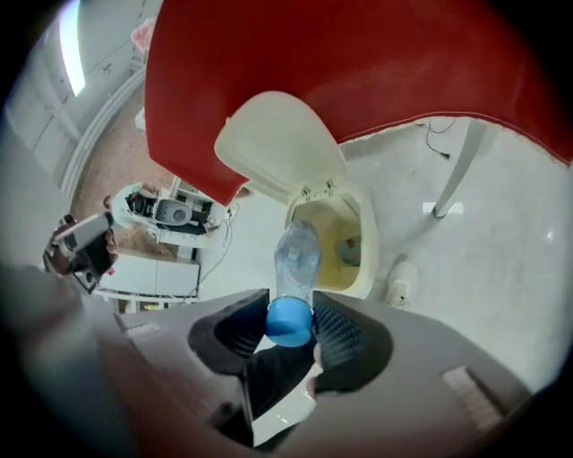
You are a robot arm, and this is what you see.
Of the cream plastic trash bin near (x=367, y=250) and the white shoe near (x=399, y=289), which is a longer way from the camera? Answer: Looking at the cream plastic trash bin near (x=367, y=250) and the white shoe near (x=399, y=289), the one further back is the white shoe.
Please tell me whether the surface at (x=228, y=287) or the surface at (x=288, y=310) is farther from the camera. Answer: Given the surface at (x=228, y=287) and the surface at (x=288, y=310), the farther one from the lens is the surface at (x=228, y=287).
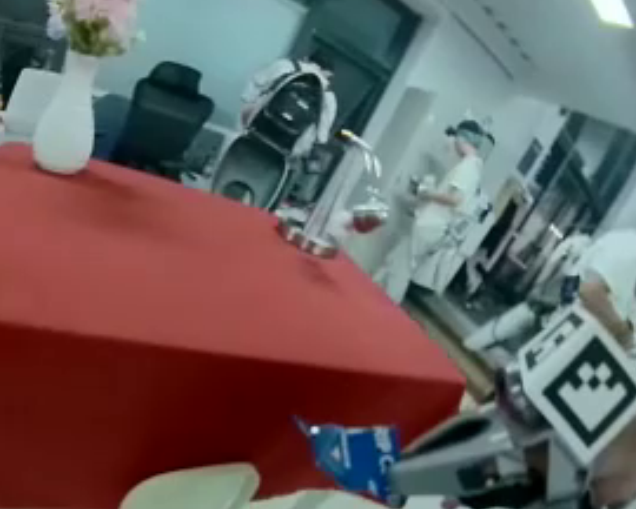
Of the surface at (x=67, y=467) and the white vase near (x=64, y=114), which is a longer way from the camera? Answer: Looking at the surface at (x=67, y=467) and the white vase near (x=64, y=114), the one further back is the white vase near (x=64, y=114).
Please tell me whether the surface at (x=524, y=272) or the surface at (x=90, y=324) is farther from the camera. Answer: Given the surface at (x=524, y=272) and the surface at (x=90, y=324), the farther one from the lens is the surface at (x=524, y=272).
